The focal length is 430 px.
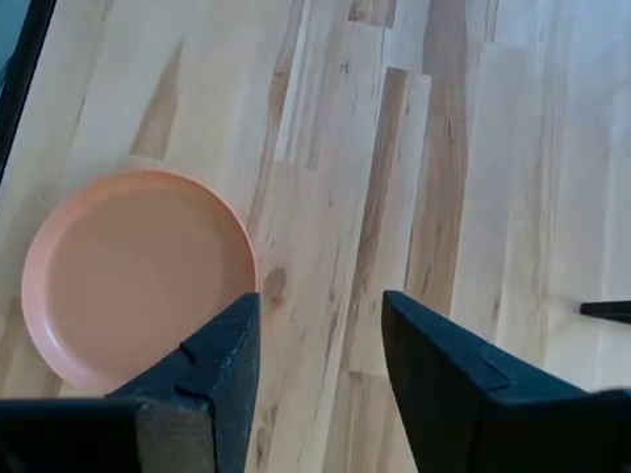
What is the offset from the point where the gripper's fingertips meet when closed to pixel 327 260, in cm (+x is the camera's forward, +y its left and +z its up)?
(26.4, -0.8, -0.2)

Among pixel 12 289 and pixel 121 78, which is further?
pixel 121 78

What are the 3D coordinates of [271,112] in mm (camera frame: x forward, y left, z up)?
(388, 41, 114)

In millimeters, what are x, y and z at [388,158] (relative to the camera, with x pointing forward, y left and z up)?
(395, -66, 71)

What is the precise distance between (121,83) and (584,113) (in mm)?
438

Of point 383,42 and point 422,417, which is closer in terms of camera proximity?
point 422,417

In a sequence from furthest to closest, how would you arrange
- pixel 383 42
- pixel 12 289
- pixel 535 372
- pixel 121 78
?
pixel 383 42 > pixel 121 78 > pixel 12 289 > pixel 535 372

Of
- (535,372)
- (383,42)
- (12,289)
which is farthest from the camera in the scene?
(383,42)

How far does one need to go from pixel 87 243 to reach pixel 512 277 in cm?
37.2

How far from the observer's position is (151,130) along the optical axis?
1.219 ft

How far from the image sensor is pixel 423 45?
16.42 inches

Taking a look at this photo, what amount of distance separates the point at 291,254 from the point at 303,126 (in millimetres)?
118

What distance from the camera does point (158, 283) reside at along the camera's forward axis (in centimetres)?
35.0

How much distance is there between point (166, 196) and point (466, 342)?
12.86 inches

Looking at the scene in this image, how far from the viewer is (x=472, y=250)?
0.391 m

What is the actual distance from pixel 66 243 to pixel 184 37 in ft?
0.711

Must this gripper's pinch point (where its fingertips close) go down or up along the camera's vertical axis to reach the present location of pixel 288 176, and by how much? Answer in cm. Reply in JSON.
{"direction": "up", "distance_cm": 7.2}

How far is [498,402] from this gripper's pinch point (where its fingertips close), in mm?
55

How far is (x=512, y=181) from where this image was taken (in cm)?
40.6

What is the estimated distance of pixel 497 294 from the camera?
0.387m

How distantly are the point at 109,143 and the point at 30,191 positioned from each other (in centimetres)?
7.9

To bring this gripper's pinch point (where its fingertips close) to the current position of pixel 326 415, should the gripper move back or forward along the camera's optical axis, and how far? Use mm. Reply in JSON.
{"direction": "forward", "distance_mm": 243}

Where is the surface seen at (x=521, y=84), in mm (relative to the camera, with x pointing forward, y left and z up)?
(423, -197, 146)

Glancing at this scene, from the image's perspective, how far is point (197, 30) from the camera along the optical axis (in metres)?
0.392

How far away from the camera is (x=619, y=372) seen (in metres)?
0.389

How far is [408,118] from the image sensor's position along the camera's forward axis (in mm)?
403

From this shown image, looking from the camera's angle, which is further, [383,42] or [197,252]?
[383,42]
